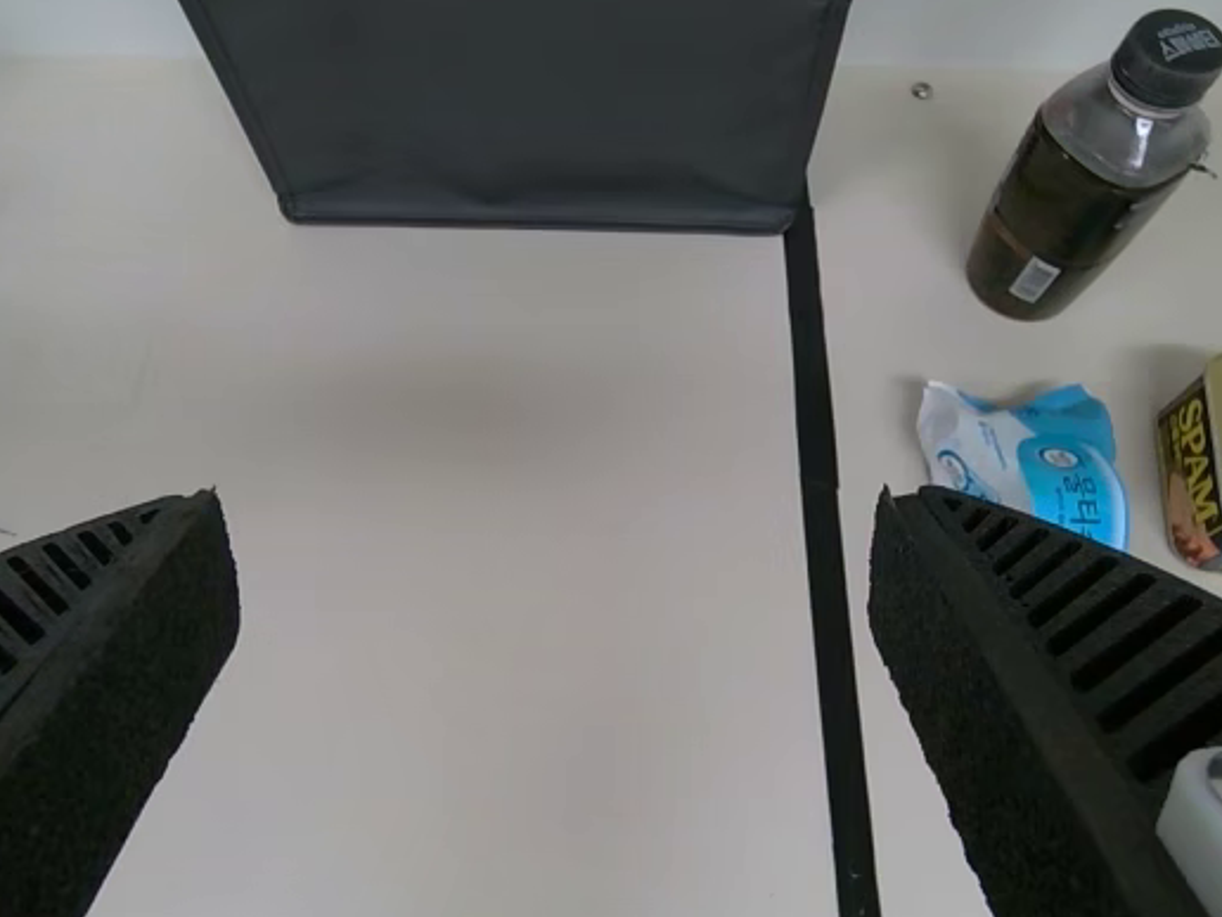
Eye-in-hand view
Can I get the width of the dark bottle seen at (1078, 176)? Roughly is fine. Reply in plain English.
I'd put it at 3 inches.

Find the depth of the blue-white pack seen at (1036, 460). Roughly is fine. Reply in plain English.
Somewhere near 16 inches.

How long is the dark bottle seen at (1078, 176) in reality? Roughly is fine. Reply in plain English.
Somewhere around 7 inches.

